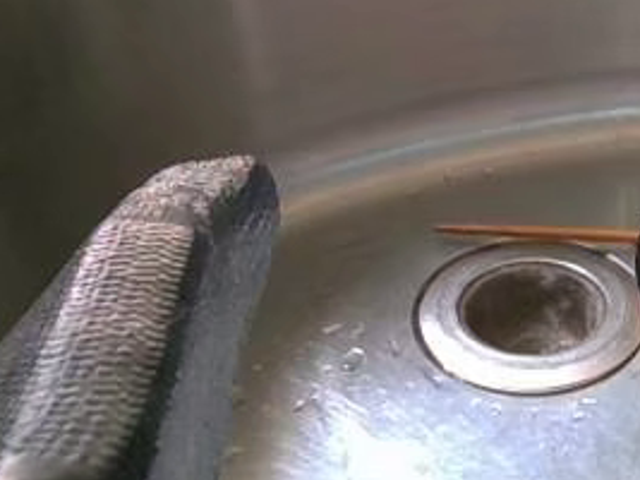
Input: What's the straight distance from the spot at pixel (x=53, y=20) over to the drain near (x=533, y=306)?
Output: Around 24.6 centimeters, point to point.
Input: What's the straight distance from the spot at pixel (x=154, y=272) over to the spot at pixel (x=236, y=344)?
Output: Around 1.9 centimeters, point to point.
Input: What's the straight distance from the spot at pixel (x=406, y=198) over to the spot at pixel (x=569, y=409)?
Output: Around 16.0 centimeters, point to point.
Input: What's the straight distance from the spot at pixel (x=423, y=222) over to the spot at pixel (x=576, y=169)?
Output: Around 8.8 centimeters, point to point.
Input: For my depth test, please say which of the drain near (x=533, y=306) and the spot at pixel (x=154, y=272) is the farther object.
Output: It's the drain near (x=533, y=306).
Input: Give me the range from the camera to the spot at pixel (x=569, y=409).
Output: 39.7 centimeters from the camera.
